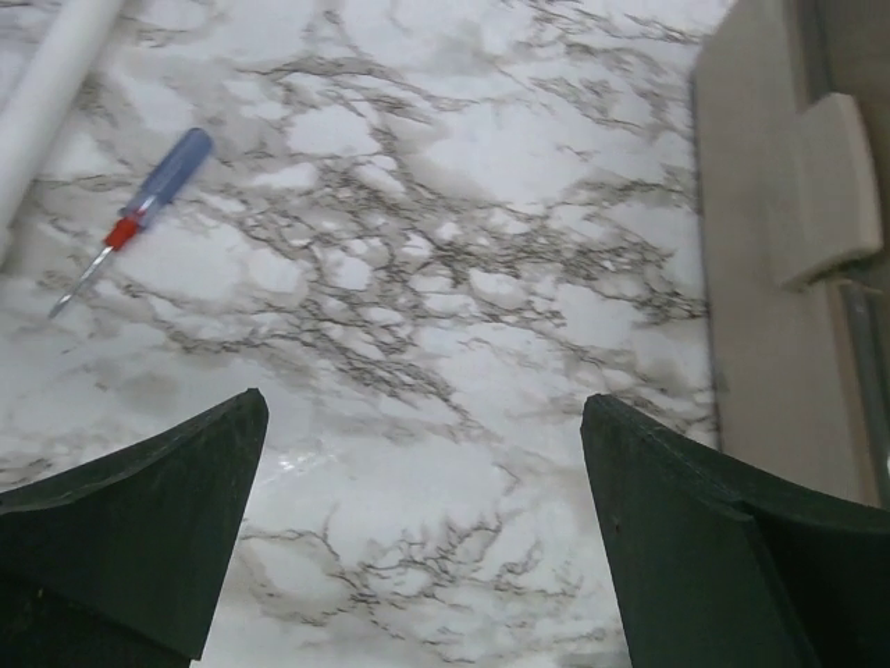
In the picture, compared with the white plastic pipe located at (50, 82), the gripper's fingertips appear lower.
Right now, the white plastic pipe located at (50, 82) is 0.297 m from the gripper tips.
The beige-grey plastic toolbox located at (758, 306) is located 0.256 m from the end effector's fingertips.
